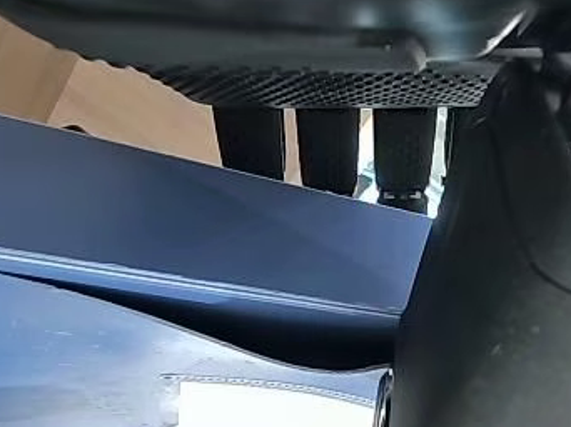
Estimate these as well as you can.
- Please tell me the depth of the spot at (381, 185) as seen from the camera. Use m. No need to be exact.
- Maybe 0.15 m.
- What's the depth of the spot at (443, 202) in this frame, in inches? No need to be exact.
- Somewhere near 3 in.
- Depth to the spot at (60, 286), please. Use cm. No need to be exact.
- Maybe 12 cm.
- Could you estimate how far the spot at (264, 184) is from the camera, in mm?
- 126 mm from the camera.
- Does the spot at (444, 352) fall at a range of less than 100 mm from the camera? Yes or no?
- yes
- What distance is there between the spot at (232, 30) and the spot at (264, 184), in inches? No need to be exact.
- I get 3 in.
